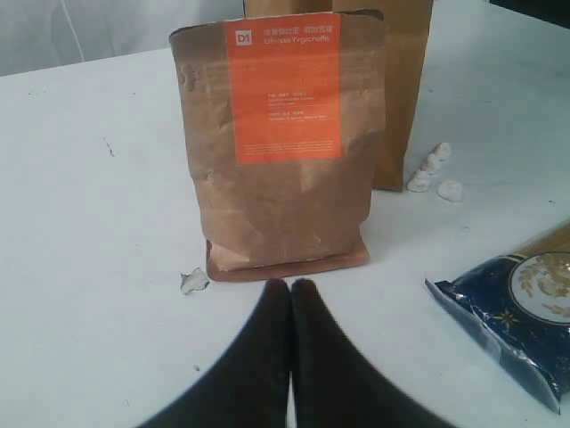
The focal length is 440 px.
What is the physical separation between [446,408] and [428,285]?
0.088 m

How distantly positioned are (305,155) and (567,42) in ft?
2.212

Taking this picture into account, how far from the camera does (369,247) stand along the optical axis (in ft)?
1.160

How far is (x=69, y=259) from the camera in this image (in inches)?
13.51

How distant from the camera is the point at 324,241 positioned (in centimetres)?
31.6

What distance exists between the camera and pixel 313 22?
24.9 centimetres

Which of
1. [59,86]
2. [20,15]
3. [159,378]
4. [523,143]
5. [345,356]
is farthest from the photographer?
[20,15]

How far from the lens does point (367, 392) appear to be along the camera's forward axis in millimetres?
68

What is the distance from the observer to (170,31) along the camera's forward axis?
766 mm

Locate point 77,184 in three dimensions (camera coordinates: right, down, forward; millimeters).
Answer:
(-195, -10, 418)

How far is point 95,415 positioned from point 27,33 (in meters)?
0.637

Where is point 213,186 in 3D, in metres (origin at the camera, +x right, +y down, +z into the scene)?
(-0.044, -0.005, 0.275)

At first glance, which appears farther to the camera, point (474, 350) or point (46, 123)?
point (46, 123)

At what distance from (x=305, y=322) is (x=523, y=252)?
28.4cm

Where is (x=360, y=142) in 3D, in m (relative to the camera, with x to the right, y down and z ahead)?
(0.049, -0.033, 0.280)

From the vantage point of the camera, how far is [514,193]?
40.7 centimetres

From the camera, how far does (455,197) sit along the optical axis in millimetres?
397

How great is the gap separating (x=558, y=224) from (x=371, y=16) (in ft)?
0.827

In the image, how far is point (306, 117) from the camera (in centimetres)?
27.1

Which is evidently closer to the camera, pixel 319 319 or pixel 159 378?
pixel 319 319

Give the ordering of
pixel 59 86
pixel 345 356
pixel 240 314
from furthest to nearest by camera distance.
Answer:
pixel 59 86, pixel 240 314, pixel 345 356

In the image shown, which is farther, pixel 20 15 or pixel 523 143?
pixel 20 15

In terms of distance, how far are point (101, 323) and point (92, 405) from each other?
0.057 meters
